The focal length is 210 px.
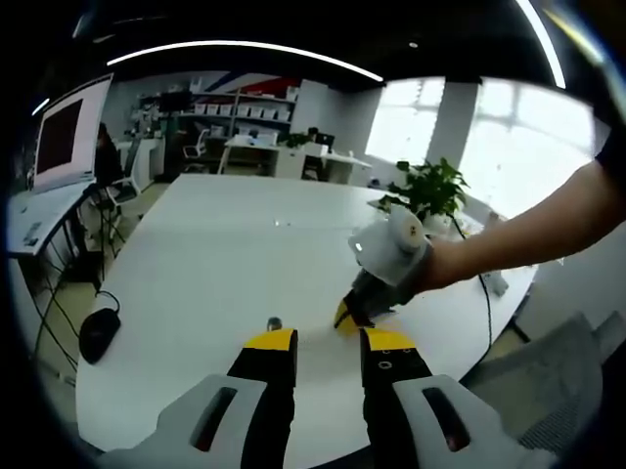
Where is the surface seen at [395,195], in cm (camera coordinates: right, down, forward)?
(35.1, -21.4, 98.7)

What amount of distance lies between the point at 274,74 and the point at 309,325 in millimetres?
5689

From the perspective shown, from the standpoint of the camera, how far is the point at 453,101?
206.2 cm

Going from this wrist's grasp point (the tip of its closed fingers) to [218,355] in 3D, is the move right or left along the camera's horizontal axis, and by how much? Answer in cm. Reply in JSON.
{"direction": "left", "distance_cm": 14.9}

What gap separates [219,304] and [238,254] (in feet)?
0.523

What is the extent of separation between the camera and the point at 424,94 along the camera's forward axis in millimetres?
2548

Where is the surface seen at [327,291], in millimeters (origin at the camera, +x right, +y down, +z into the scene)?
(3, 109, 415)

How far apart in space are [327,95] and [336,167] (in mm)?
2679

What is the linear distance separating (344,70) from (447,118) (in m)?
3.136

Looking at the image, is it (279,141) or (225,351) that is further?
(279,141)

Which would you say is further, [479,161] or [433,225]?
[479,161]

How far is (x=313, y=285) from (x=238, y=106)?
5.108 m

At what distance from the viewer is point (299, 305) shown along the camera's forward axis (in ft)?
1.190

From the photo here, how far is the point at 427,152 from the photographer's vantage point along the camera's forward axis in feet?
8.625

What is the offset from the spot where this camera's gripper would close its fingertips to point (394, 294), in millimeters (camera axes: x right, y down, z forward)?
(84, 16, 106)

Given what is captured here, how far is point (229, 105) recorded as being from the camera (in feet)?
12.340

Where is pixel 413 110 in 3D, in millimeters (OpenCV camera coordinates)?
(1494, -2182, 2827)

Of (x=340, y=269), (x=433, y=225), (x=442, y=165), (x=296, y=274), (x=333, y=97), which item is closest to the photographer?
(x=296, y=274)

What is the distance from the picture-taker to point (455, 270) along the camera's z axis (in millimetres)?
214

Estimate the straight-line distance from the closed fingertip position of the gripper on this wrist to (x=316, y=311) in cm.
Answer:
24.9

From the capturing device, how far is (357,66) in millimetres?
3072

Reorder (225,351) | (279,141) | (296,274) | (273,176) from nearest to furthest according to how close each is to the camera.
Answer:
(225,351) < (296,274) < (273,176) < (279,141)

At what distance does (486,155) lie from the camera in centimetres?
180.6

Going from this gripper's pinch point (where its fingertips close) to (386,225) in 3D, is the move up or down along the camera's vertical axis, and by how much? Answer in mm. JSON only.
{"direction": "up", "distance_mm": 63}

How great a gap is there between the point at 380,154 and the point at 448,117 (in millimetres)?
1620

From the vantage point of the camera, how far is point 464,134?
80.14 inches

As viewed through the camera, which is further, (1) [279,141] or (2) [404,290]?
(1) [279,141]
